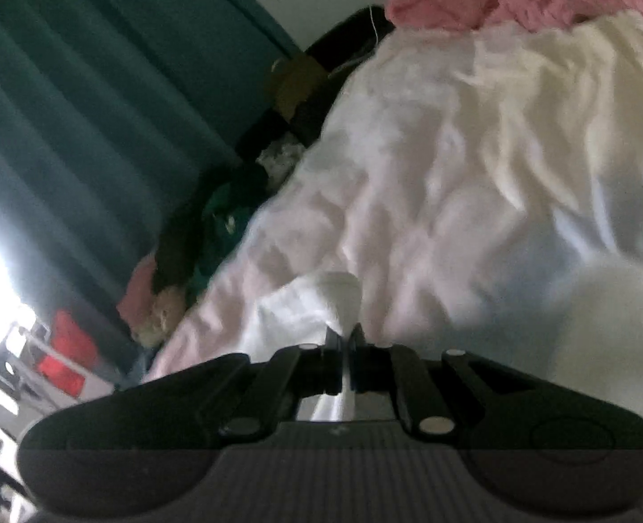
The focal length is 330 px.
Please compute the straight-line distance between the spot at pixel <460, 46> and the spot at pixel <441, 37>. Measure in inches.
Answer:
About 2.9 inches, straight-line.
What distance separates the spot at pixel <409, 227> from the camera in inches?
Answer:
10.9 inches from the camera.
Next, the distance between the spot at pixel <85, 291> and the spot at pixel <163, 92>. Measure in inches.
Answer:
33.6 inches or so.
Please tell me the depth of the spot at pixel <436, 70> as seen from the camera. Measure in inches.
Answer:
The depth is 15.7 inches.
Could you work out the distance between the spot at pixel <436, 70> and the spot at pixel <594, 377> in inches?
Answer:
I'd say 17.3 inches.
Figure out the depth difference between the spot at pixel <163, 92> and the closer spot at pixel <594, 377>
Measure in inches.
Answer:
About 39.7 inches.
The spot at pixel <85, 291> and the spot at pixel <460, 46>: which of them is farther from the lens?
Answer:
The spot at pixel <85, 291>, it's more distant.
